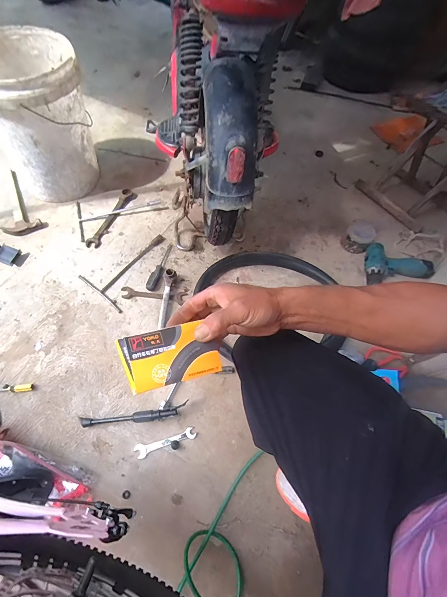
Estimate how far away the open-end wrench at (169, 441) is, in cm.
69.1
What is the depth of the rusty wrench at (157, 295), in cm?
83.7
